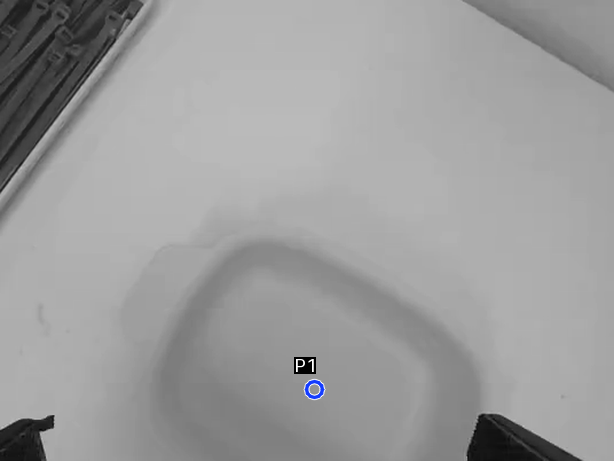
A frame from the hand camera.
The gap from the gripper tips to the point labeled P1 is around 7.7 inches.
